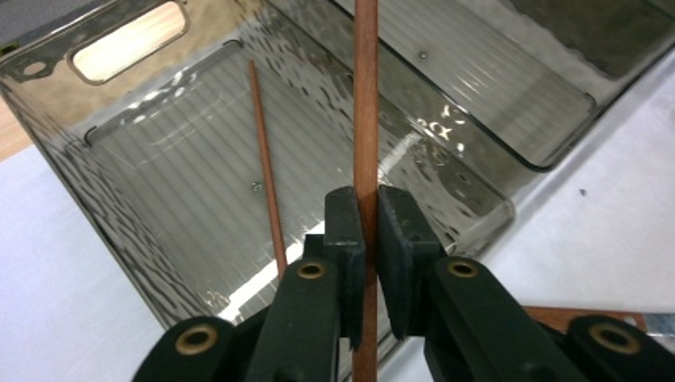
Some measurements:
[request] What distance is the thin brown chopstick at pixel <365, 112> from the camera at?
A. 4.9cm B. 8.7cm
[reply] B. 8.7cm
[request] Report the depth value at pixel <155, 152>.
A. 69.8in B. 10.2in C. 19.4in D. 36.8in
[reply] B. 10.2in
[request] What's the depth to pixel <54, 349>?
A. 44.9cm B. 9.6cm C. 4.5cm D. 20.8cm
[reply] D. 20.8cm
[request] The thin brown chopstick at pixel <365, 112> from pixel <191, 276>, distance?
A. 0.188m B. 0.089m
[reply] A. 0.188m
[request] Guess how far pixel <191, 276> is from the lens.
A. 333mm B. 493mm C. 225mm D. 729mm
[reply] C. 225mm
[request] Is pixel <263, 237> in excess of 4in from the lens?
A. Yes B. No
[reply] A. Yes
